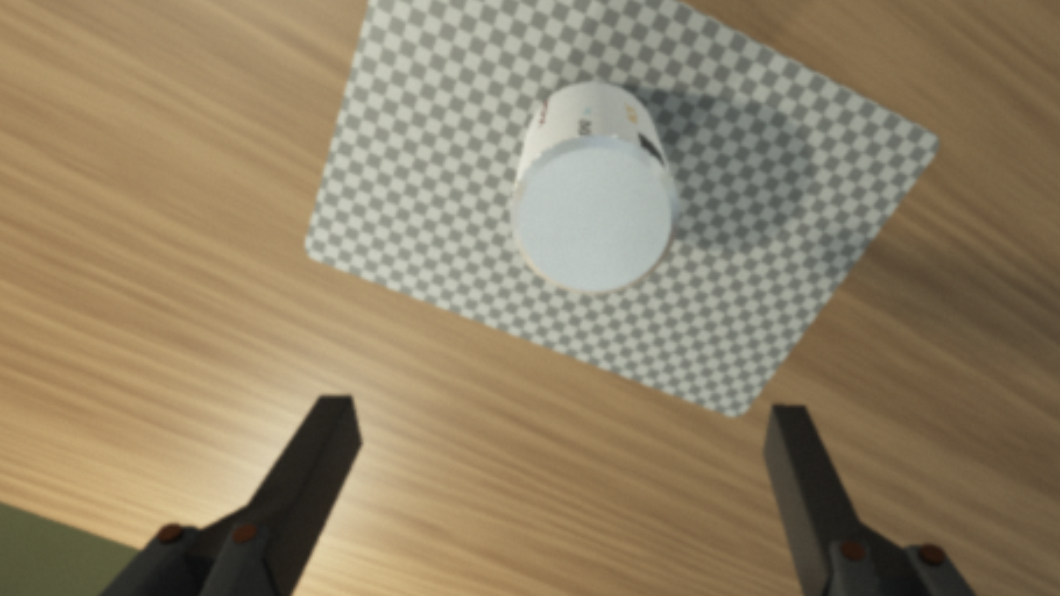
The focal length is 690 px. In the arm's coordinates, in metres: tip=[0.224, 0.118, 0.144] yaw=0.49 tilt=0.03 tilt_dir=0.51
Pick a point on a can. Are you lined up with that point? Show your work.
Can: at (592, 192)
Going straight down, the gripper lands at: (568, 225)
Error right in the image ~ 0.011 m
Error up in the image ~ 0.016 m
Image right, in the arm's axes = (cos(yaw), sin(yaw)) = (cos(0.49), sin(0.49)) = (0.882, 0.471)
Image up, in the arm's axes = (-sin(yaw), cos(yaw)) = (-0.471, 0.882)
Move = error right * image right + error up * image up = 0.011 * (0.882, 0.471) + 0.016 * (-0.471, 0.882) = (0.002, 0.019) m
New position = tip + move = (0.224, 0.118) + (0.002, 0.019) = (0.226, 0.137) m
Length of the move = sqrt(0.002**2 + 0.019**2) = 0.019 m
Lined up (within 0.02 m)? 0.019 < 0.02, so yes
